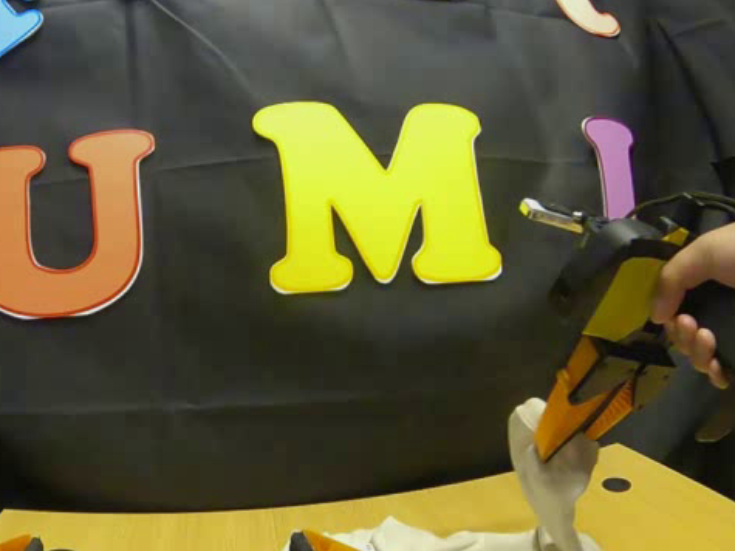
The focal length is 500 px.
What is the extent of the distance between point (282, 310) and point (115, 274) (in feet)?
0.761

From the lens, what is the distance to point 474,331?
717mm

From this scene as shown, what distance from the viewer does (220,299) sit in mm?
627

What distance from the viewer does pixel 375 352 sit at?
0.677 meters

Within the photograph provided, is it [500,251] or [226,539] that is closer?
[226,539]

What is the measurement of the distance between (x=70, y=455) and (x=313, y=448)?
0.353 metres

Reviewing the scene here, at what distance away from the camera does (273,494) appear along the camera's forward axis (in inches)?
25.24

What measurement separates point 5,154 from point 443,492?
2.890 feet

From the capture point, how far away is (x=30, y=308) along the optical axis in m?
0.552

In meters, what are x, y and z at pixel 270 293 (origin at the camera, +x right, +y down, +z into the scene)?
(-0.128, 0.026, 0.642)

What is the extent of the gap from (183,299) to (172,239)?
0.094 metres

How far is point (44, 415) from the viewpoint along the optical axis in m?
0.545

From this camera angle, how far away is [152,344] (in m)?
0.602

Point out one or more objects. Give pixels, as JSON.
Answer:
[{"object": "sleeve", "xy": [564, 514]}]

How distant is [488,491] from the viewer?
71.1 centimetres

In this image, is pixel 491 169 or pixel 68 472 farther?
pixel 491 169

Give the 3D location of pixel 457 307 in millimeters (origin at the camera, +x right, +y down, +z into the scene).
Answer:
(132, 47, 709)
